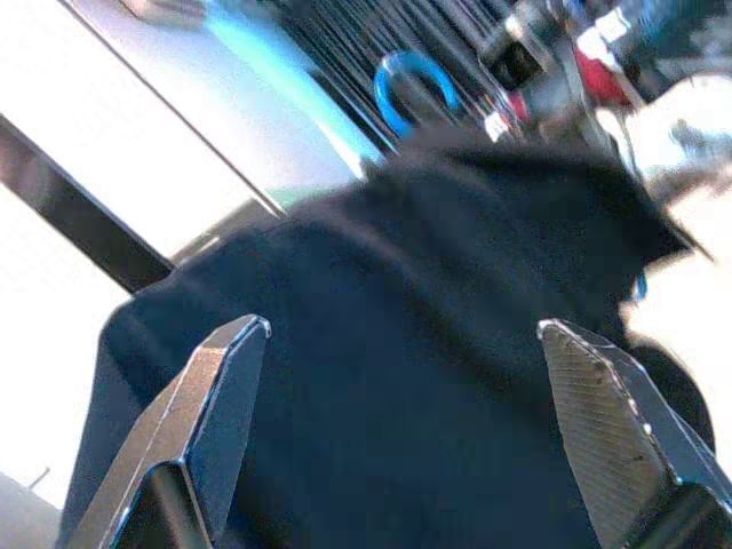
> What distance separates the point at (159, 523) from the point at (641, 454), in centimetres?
around 7.2 centimetres
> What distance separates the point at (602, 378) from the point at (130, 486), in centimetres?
around 7.7 centimetres
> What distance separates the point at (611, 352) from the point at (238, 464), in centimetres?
around 7.0 centimetres
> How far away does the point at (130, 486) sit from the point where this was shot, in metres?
around 0.063 metres
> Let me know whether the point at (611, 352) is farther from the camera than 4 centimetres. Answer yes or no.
yes
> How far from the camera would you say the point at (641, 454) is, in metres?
around 0.070 metres
